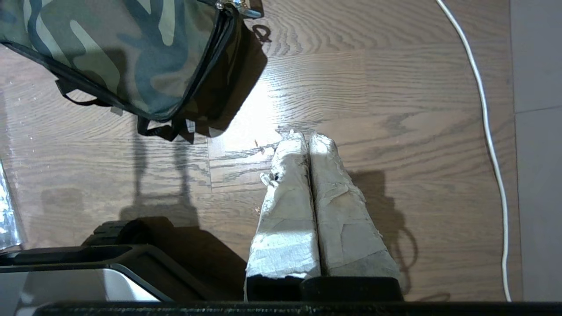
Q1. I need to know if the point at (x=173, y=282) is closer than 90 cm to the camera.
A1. Yes

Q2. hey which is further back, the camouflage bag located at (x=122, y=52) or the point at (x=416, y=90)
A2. point at (x=416, y=90)

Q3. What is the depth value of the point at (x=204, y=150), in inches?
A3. 22.5

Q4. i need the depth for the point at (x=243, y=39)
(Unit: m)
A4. 0.556

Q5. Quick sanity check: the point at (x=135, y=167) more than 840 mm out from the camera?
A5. No

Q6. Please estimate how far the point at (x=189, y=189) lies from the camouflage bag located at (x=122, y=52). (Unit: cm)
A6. 28.1

